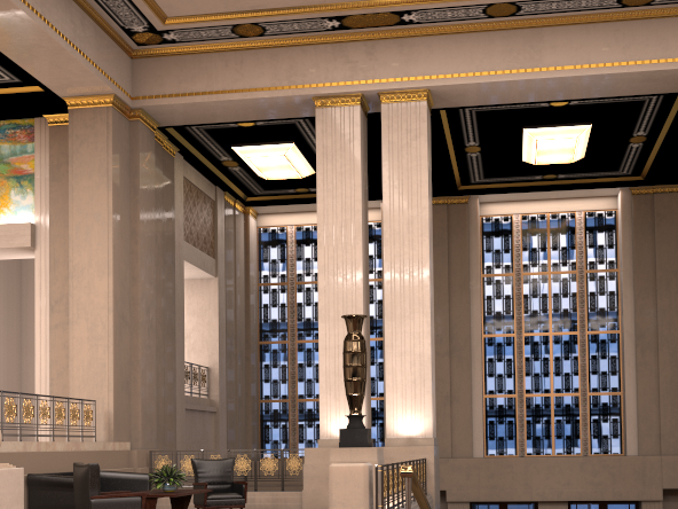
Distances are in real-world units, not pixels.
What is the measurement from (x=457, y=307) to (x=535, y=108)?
5936mm

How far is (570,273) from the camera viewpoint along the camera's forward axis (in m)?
22.2

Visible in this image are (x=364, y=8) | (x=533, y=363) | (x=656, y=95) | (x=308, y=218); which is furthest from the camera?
(x=308, y=218)

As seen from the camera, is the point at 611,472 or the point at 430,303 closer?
the point at 430,303

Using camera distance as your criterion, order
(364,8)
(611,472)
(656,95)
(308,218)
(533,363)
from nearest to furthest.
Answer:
(364,8) < (656,95) < (611,472) < (533,363) < (308,218)

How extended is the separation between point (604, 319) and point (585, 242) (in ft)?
5.69

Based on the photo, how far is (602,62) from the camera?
1524cm

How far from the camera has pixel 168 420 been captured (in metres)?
17.3

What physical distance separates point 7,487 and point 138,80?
8.50m

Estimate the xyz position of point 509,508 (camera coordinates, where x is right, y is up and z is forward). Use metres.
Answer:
(3.64, -5.39, 20.99)

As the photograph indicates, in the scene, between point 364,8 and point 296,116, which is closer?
point 364,8

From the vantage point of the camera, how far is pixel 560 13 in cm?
1531

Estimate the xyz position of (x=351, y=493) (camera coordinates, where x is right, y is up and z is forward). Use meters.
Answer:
(0.12, -2.32, 9.64)

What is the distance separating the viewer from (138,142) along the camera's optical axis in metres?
16.5

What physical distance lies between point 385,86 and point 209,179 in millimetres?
6019

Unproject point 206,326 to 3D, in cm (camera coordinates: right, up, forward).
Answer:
(-271, -147, 2071)

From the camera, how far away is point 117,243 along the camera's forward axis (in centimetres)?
1568

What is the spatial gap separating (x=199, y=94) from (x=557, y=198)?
944 cm

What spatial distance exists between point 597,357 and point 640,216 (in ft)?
10.2

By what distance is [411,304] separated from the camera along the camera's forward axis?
15.2 m

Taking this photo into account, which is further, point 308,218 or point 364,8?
point 308,218

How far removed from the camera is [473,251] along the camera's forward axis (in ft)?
72.4

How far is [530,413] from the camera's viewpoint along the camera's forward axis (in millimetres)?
21770
